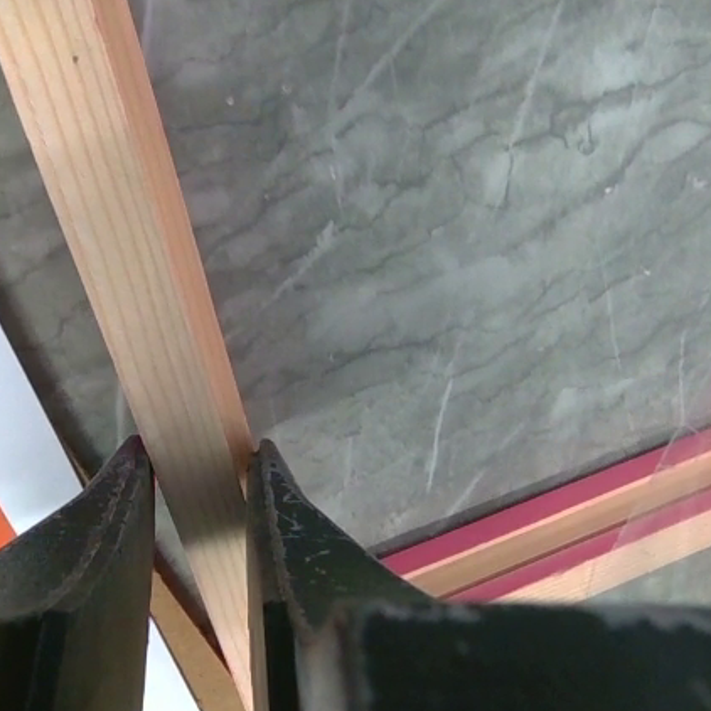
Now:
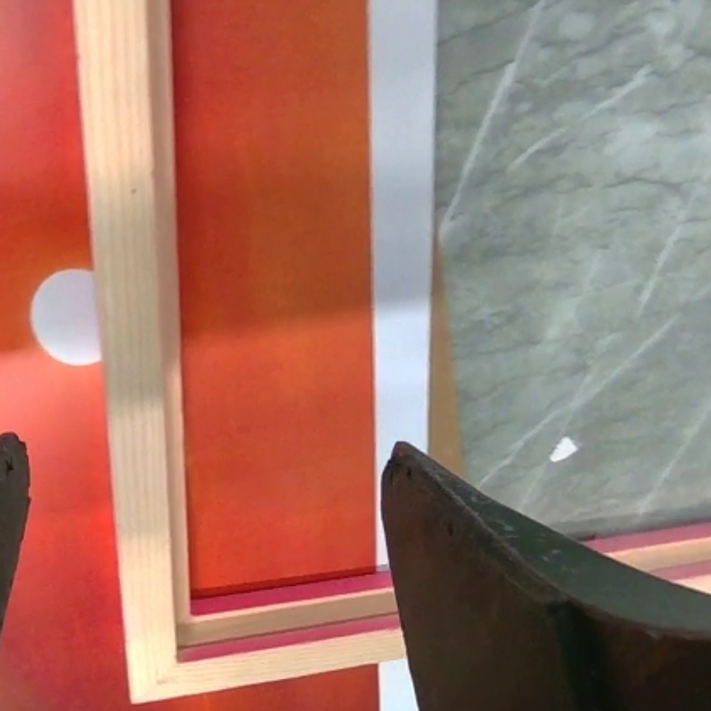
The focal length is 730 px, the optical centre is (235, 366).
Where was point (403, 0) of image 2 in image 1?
out of view
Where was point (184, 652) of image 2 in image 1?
out of view
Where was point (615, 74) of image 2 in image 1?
[288, 247]
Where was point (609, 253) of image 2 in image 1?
[362, 438]
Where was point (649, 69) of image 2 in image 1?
[335, 227]
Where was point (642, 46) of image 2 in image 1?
[314, 203]
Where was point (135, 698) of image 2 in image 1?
out of view
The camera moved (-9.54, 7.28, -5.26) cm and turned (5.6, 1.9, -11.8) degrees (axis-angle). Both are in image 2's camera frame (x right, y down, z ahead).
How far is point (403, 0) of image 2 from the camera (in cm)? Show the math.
Match in image 1: out of view, so can't triangulate
Estimated depth ≈ 17.5 cm
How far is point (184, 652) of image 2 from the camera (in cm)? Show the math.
Match in image 1: out of view, so can't triangulate
Estimated depth ≈ 22.2 cm
